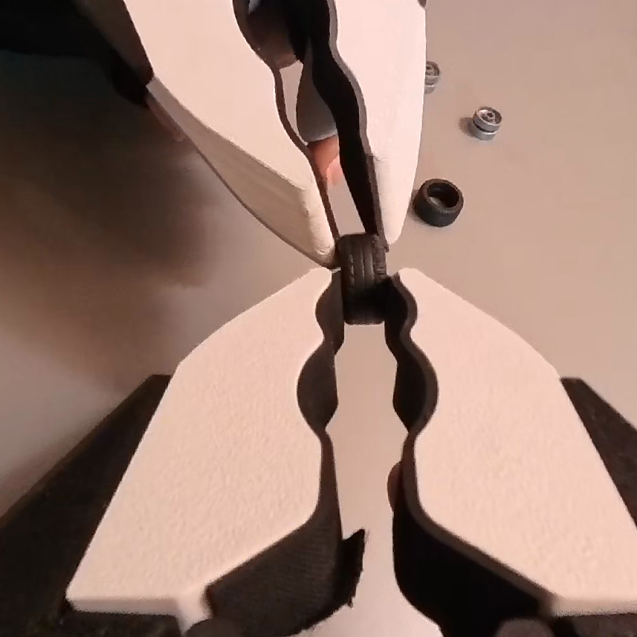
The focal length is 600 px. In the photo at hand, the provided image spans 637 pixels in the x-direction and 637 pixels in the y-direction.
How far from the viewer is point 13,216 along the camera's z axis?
221mm

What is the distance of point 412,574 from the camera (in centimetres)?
7.6

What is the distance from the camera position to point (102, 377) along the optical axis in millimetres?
197

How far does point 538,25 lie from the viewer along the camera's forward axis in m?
0.367

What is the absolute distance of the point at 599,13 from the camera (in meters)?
0.393

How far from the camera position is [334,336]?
0.120m

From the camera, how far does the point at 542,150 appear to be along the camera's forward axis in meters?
0.303
